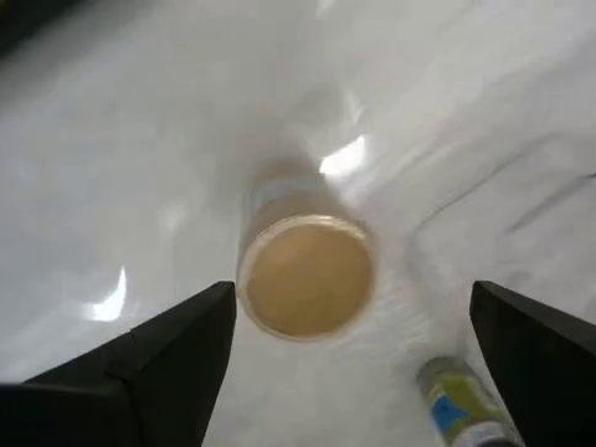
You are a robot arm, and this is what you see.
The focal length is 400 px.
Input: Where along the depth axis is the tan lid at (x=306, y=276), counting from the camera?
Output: Looks like 6.4 inches.
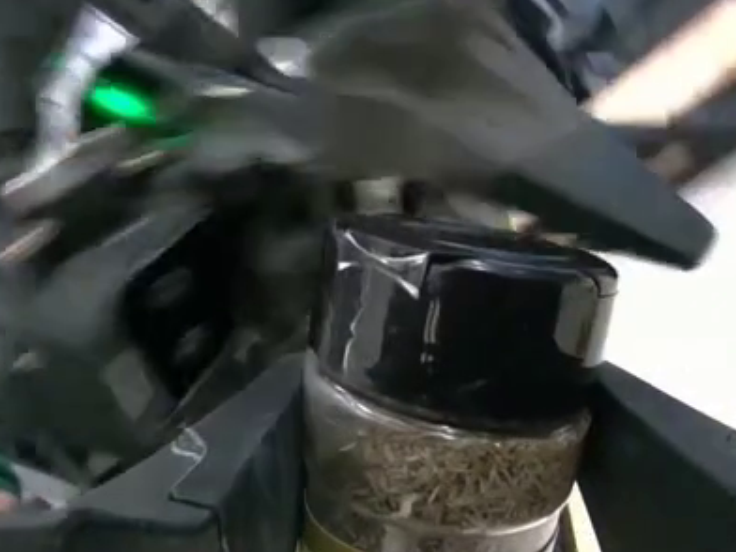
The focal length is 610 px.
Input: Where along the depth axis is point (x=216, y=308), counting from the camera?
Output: Looks like 6.4 inches.
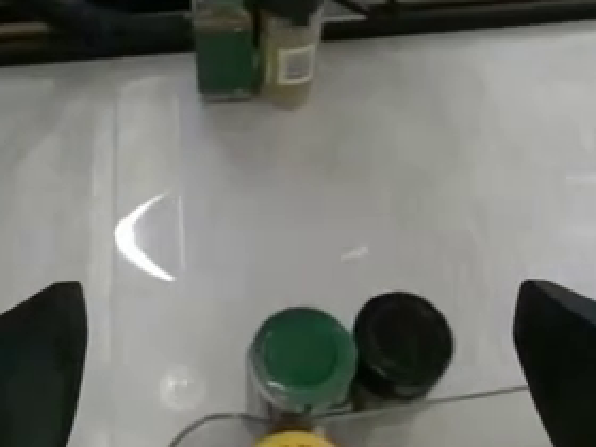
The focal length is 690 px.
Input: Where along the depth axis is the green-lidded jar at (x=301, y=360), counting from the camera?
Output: Looks like 11.6 inches.
